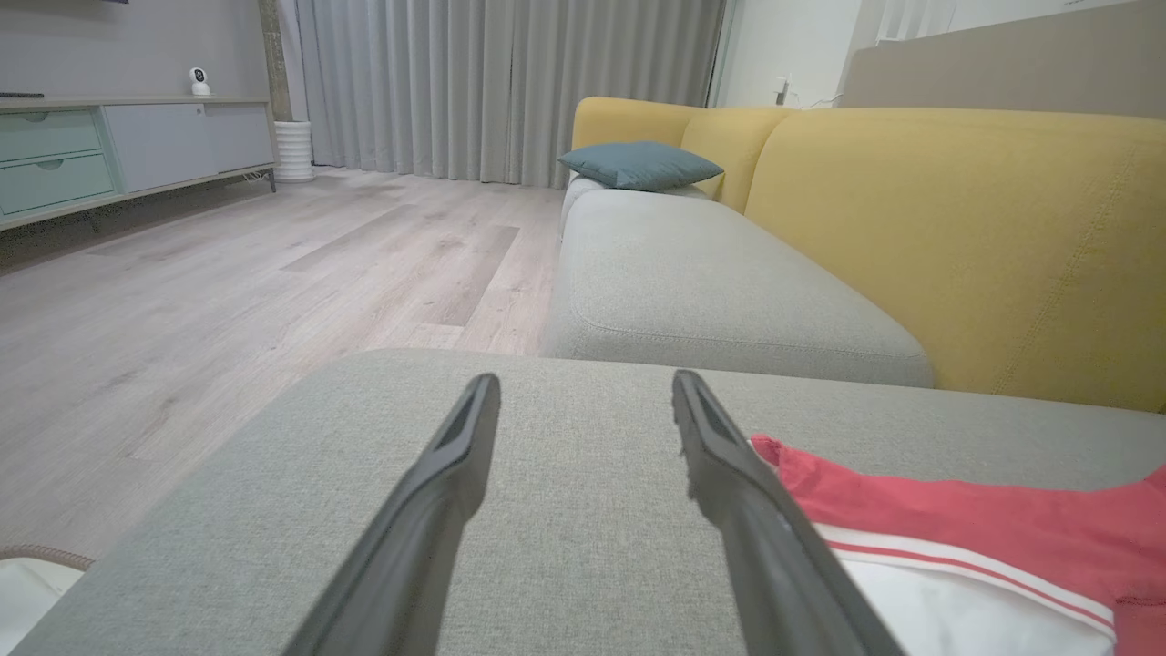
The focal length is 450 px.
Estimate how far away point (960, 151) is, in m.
0.692
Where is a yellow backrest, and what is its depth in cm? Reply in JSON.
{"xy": [981, 215], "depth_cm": 62.6}
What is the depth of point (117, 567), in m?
0.226
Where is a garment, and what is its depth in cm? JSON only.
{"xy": [1062, 548], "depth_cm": 22.9}
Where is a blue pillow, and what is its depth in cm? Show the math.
Location: (645, 165)
Endpoints: (567, 166), (718, 166)
Span in pixels = 718 - 567 = 151 px
Actual span ≈ 58.8 cm
Distance from the camera = focal length * actual span / span in pixels = 450 * 58.8 / 151 = 175.2 cm
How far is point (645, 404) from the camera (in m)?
0.376
